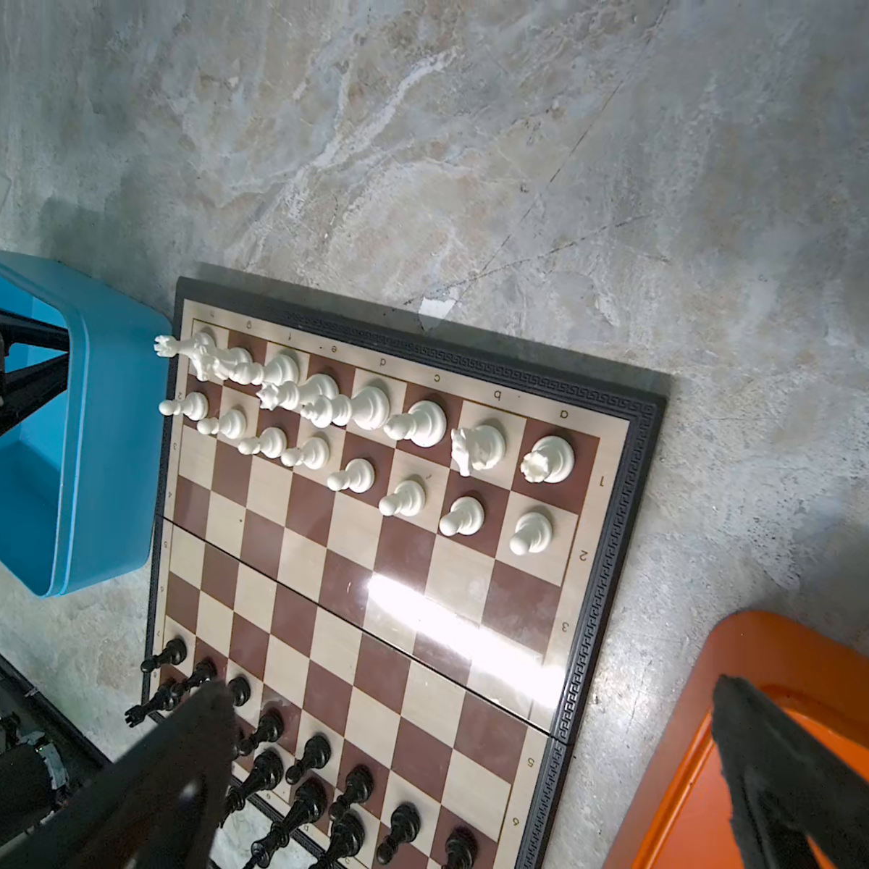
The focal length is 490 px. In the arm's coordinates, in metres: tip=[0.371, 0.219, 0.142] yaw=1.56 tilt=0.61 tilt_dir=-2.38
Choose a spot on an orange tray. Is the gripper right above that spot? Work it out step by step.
Orange tray: pixel (809, 639)
Going straight down, the gripper lands at: (592, 544)
Gap right in the picture ≈ 0.076 m
Gap up in the picture ≈ -0.024 m
Picture right, in the arm's axes = (cos(yaw), sin(yaw)) = (cos(1.56), sin(1.56)) = (0.011, 1.000)
Picture up, in the arm's axes = (-sin(yaw), cos(yaw)) = (-1.000, 0.011)
Move = gap right × picture right + gap up × picture up = 0.076 × (0.011, 1.000) + (-0.024) × (-1.000, 0.011) = (0.025, 0.076) m
Target = tip + move = (0.371, 0.219) + (0.025, 0.076) = (0.396, 0.295) m
Length of the move = √(0.025² + 0.076²) = 0.080 m
Lined up (within 0.02 m)? 0.080 ≥ 0.02, so no
